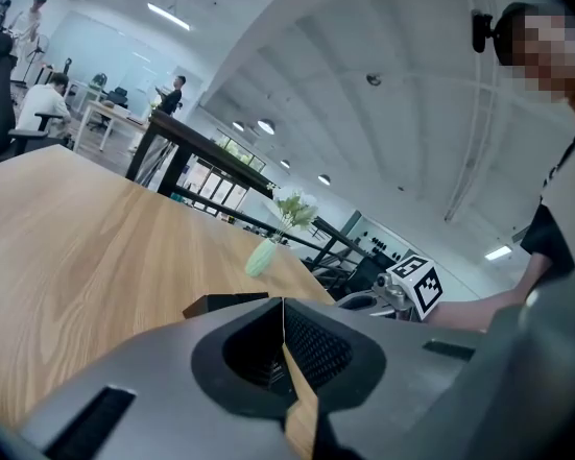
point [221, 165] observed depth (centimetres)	60.1
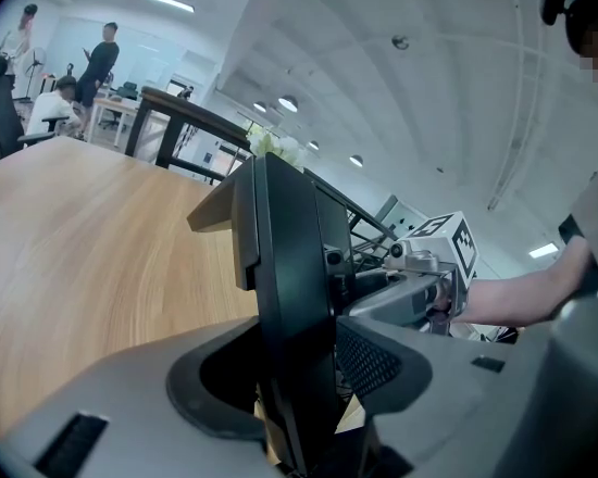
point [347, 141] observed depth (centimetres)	515.1
